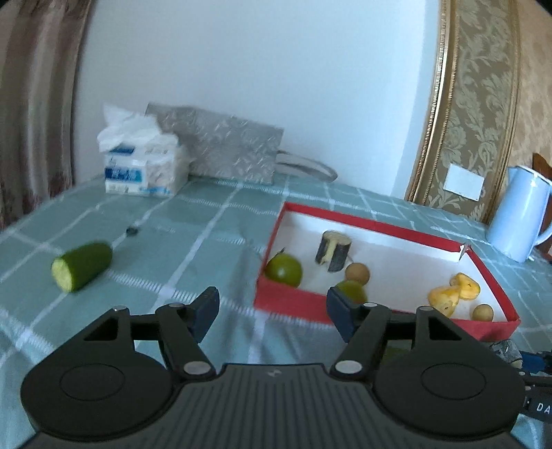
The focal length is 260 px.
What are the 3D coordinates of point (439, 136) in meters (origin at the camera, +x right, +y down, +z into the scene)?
(0.502, -0.284, 0.634)

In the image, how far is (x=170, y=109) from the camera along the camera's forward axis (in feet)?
1.508

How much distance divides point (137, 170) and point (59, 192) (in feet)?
2.532

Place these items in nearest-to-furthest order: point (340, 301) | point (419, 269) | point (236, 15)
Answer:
point (340, 301)
point (419, 269)
point (236, 15)

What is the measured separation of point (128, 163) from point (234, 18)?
0.626 m

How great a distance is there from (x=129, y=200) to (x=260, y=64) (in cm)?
58.8

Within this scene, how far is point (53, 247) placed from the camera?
8.68 inches

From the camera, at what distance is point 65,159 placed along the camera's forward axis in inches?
29.98

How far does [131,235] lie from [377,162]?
2.481 feet

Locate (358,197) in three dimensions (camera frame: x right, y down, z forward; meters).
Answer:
(0.194, -0.075, 0.571)

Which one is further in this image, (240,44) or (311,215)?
(240,44)

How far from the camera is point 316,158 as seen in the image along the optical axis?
2.601 ft

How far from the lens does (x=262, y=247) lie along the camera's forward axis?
1.018 feet

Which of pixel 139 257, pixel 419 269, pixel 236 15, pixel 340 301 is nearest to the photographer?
pixel 340 301

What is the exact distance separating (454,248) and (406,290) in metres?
0.169

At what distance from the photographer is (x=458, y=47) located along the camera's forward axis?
1.622 feet

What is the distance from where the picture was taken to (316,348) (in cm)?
19.0

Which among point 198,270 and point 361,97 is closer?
point 198,270

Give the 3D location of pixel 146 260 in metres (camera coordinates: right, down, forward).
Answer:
(-0.135, 0.031, 0.248)

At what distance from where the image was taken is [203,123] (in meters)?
0.470

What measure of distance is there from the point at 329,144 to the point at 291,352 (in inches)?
28.03

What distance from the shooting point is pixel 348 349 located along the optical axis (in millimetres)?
69

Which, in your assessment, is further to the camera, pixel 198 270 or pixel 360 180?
pixel 360 180
